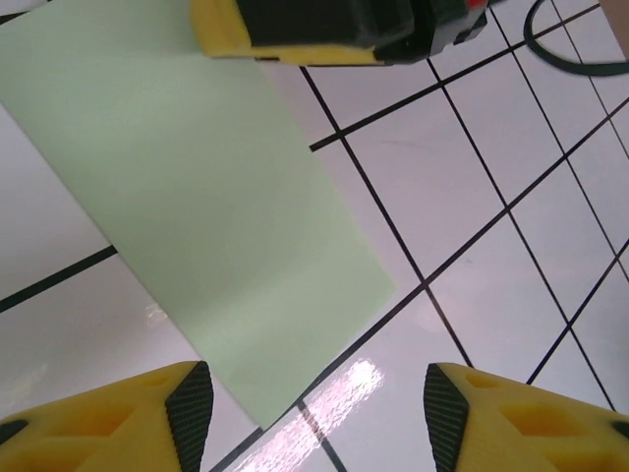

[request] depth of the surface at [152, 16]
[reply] 18.2 centimetres
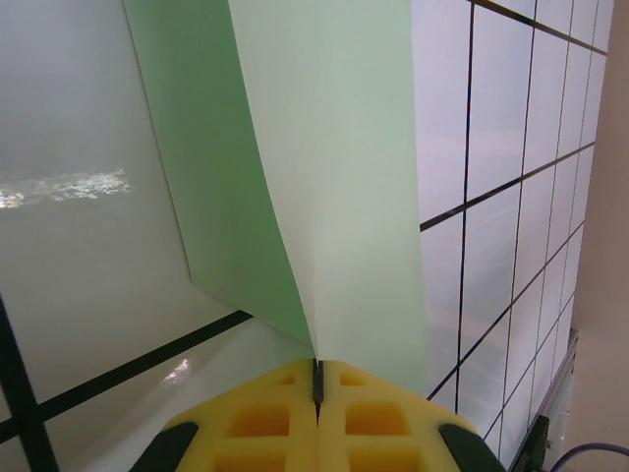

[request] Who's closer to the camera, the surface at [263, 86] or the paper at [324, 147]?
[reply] The surface at [263, 86]
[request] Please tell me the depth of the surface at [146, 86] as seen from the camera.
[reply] 7.9 centimetres
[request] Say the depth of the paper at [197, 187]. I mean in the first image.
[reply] 17.8 centimetres
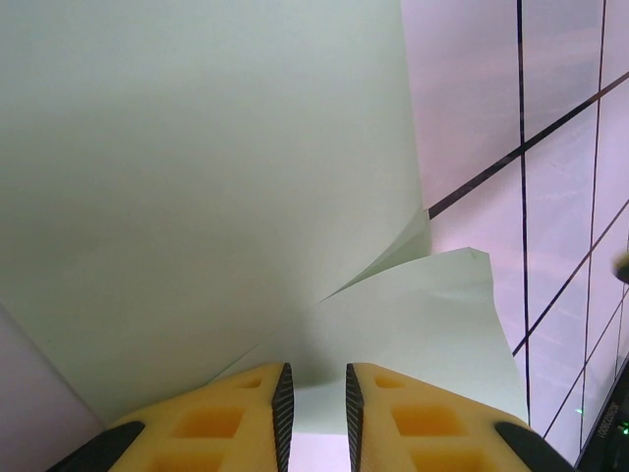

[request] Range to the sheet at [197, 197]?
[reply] 7.3 centimetres
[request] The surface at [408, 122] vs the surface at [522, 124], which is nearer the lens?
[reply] The surface at [408, 122]
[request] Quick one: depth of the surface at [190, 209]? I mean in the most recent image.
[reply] 7.3 centimetres
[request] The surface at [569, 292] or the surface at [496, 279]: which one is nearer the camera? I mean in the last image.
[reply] The surface at [496, 279]
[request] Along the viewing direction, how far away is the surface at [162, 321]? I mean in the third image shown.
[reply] 7.3 centimetres
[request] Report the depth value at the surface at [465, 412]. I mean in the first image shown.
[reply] 7.1 centimetres
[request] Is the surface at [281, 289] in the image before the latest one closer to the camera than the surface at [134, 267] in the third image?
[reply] Nope
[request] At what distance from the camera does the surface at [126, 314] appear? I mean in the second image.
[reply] 8.4 centimetres
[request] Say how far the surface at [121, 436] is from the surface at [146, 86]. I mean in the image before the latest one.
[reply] 7.7 centimetres
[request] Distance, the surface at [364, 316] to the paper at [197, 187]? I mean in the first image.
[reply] 10.7 centimetres
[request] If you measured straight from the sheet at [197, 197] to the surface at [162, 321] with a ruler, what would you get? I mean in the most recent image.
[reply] 2.4 centimetres
